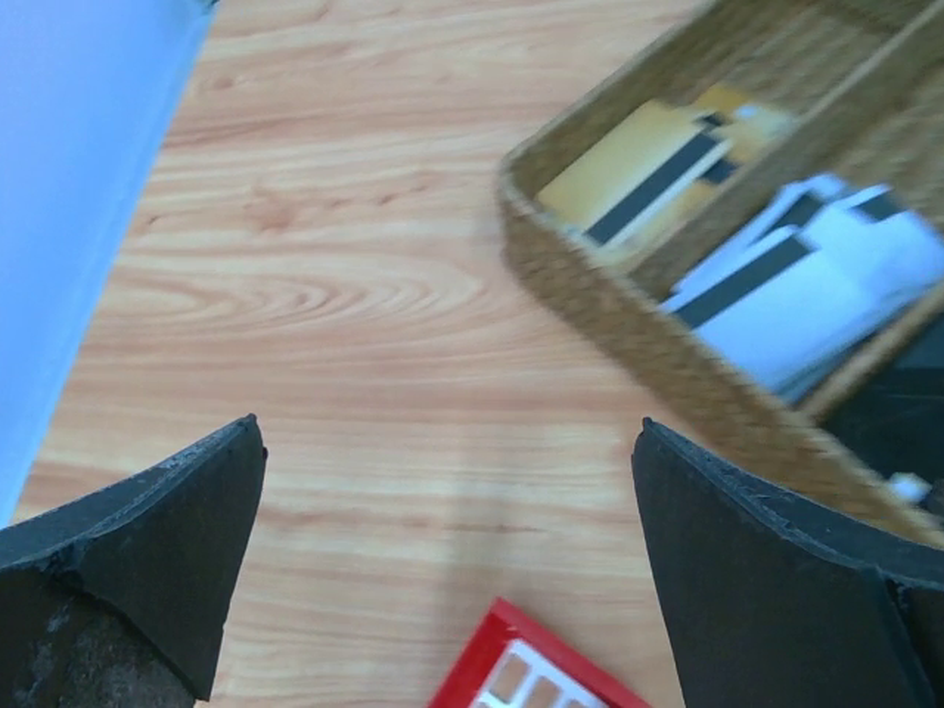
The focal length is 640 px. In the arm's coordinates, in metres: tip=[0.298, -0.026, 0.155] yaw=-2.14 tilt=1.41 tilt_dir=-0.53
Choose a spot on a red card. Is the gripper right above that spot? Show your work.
Red card: pixel (542, 671)
Spot straight below the gripper: (525, 562)
Offset right in the picture ≈ 0.005 m
Offset up in the picture ≈ -0.042 m
Picture right, in the arm's axes = (cos(yaw), sin(yaw)) = (cos(-2.14), sin(-2.14)) = (-0.539, -0.842)
Picture up, in the arm's axes = (-sin(yaw), cos(yaw)) = (0.842, -0.539)
Move = offset right × picture right + offset up × picture up = 0.005 × (-0.539, -0.842) + (-0.042) × (0.842, -0.539) = (-0.038, 0.018) m
New position = tip + move = (0.298, -0.026) + (-0.038, 0.018) = (0.260, -0.008) m
Distance to move = √((-0.038)² + 0.018²) = 0.042 m
Lined up (within 0.02 m)? 0.042 ≥ 0.02, so no
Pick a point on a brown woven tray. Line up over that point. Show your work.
Brown woven tray: pixel (587, 310)
Spot straight below the gripper: (525, 562)
Offset right in the picture ≈ 0.037 m
Offset up in the picture ≈ 0.101 m
Picture right, in the arm's axes = (cos(yaw), sin(yaw)) = (cos(-2.14), sin(-2.14)) = (-0.539, -0.842)
Picture up, in the arm's axes = (-sin(yaw), cos(yaw)) = (0.842, -0.539)
Move = offset right × picture right + offset up × picture up = 0.037 × (-0.539, -0.842) + 0.101 × (0.842, -0.539) = (0.065, -0.086) m
New position = tip + move = (0.298, -0.026) + (0.065, -0.086) = (0.363, -0.112) m
Distance to move = √(0.065² + (-0.086)²) = 0.108 m
Lined up before the move (within 0.02 m)? 0.108 ≥ 0.02, so no
